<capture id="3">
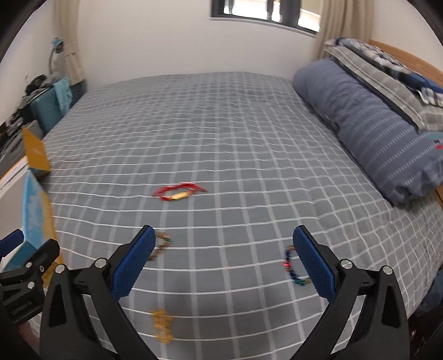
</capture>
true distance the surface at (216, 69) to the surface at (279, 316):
1189 mm
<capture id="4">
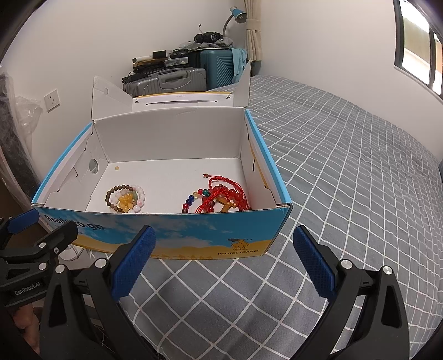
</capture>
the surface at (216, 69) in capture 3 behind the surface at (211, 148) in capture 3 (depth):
465 mm
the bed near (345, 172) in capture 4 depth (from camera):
376 mm
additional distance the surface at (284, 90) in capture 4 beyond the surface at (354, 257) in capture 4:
689 mm
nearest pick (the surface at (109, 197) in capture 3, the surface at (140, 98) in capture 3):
the surface at (109, 197) in capture 3
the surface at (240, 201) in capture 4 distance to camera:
281 mm
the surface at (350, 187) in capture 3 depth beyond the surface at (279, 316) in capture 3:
177 mm
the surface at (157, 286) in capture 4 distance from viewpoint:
179 mm
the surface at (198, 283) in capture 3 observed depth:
218 mm
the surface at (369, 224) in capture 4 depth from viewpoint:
247 mm
